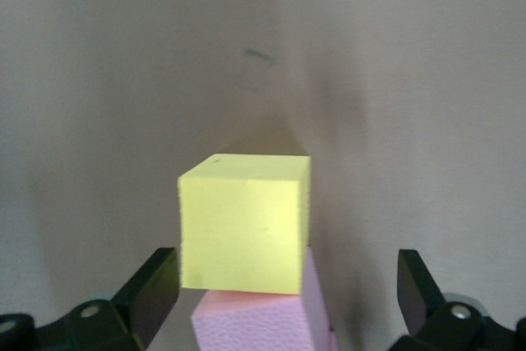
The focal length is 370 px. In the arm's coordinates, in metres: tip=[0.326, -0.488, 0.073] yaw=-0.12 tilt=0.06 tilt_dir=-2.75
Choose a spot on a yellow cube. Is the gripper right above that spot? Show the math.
Yellow cube: at (246, 223)
Going straight down, the gripper lands at: (293, 246)
Gap right in the picture ≈ -0.024 m
Gap up in the picture ≈ 0.012 m
Picture right, in the arm's axes = (cos(yaw), sin(yaw)) = (cos(-0.12), sin(-0.12)) = (0.993, -0.120)
Picture up, in the arm's axes = (-sin(yaw), cos(yaw)) = (0.120, 0.993)
Move = gap right * picture right + gap up * picture up = -0.024 * (0.993, -0.120) + 0.012 * (0.120, 0.993) = (-0.022, 0.015) m
Goal = tip + move = (0.326, -0.488) + (-0.022, 0.015) = (0.304, -0.473) m
Distance to move = sqrt((-0.022)^2 + 0.015^2) = 0.027 m
Lined up (within 0.02 m)? 0.027 >= 0.02, so no
